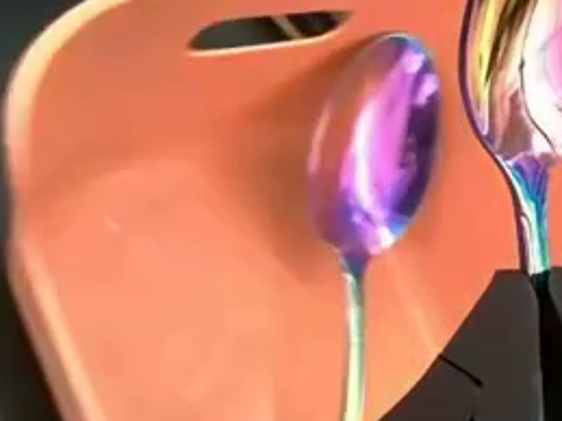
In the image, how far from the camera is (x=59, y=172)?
182mm

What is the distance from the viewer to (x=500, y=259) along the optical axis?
216 millimetres

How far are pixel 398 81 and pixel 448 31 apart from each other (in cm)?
2.0

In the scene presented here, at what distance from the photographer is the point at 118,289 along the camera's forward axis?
7.92 inches

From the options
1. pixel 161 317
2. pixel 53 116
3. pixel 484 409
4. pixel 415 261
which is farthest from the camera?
pixel 415 261

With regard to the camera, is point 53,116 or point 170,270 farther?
point 170,270

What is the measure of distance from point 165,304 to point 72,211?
0.113 feet

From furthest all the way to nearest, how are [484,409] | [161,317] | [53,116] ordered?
1. [161,317]
2. [53,116]
3. [484,409]

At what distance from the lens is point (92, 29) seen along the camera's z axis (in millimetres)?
136

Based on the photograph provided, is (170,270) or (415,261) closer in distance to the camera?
(170,270)

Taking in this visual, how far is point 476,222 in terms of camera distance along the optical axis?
217 mm

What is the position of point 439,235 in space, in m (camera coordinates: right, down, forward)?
(0.052, 0.008, 0.227)

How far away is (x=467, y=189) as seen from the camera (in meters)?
0.215

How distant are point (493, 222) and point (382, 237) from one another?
36mm

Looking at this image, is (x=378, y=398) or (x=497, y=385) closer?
(x=497, y=385)

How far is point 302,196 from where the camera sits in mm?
231

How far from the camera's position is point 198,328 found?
8.17 inches

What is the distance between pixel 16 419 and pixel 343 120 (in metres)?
0.107

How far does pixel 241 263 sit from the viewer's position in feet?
0.718

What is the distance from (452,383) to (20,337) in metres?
0.144

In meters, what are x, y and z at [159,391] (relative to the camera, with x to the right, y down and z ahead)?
(-0.030, 0.047, 0.198)

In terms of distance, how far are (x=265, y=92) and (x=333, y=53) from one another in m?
0.022

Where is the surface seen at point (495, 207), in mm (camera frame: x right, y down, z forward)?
(67, -1, 211)
